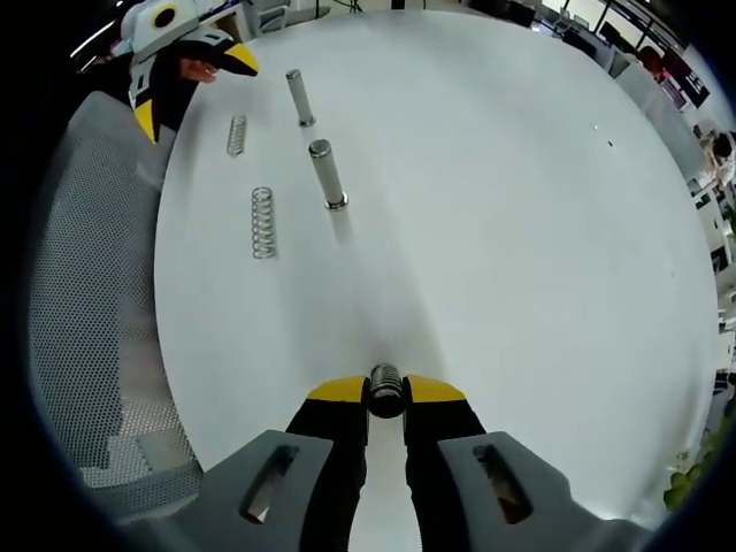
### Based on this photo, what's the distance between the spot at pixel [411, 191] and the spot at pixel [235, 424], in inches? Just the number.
8.4

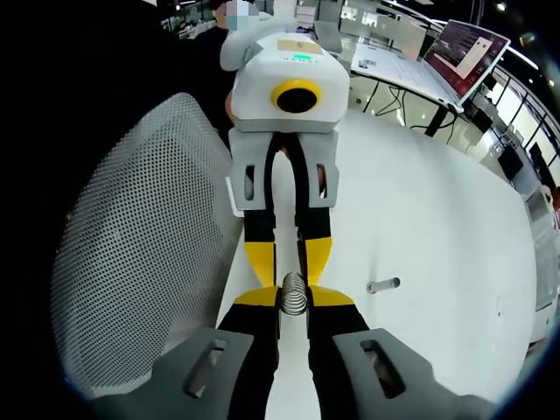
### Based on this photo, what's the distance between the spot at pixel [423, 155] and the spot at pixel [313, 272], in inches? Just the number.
16.2

